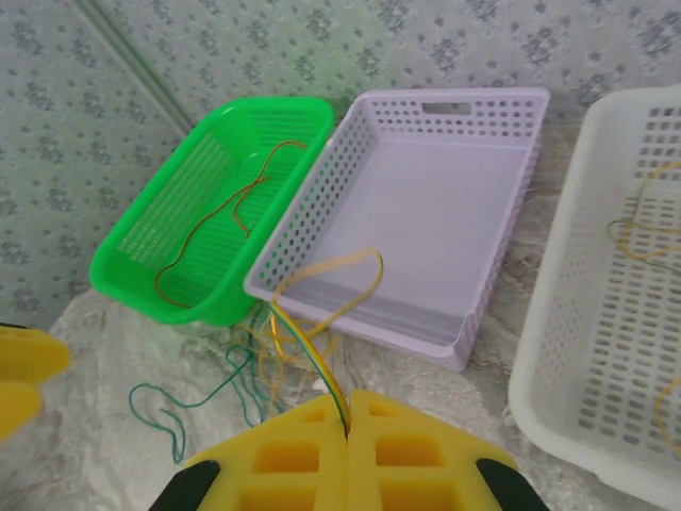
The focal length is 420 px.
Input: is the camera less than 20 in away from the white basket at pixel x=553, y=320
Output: yep
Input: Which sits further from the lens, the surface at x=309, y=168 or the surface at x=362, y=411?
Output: surface at x=309, y=168
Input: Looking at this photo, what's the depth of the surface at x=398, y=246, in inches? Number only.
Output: 20.6
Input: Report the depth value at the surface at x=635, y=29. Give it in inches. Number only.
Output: 17.2
